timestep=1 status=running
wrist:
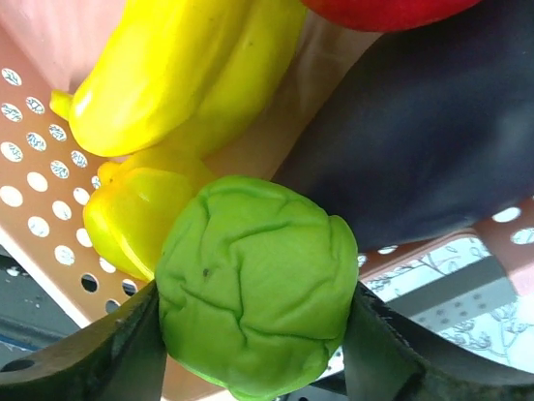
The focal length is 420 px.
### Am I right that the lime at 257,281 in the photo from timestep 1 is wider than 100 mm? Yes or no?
no

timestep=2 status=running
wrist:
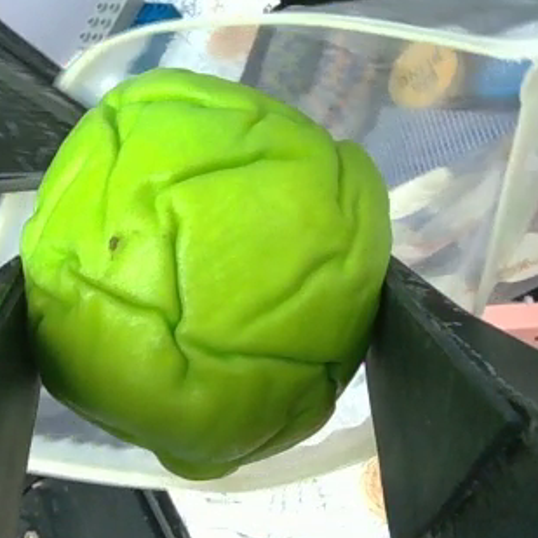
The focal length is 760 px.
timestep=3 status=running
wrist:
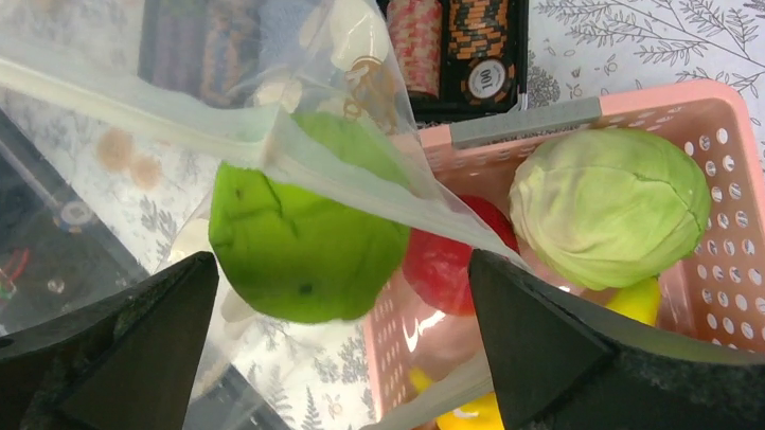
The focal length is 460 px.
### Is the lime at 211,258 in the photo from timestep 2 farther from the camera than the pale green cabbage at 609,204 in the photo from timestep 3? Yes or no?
no

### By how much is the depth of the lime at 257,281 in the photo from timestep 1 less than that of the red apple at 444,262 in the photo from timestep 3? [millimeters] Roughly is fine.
161

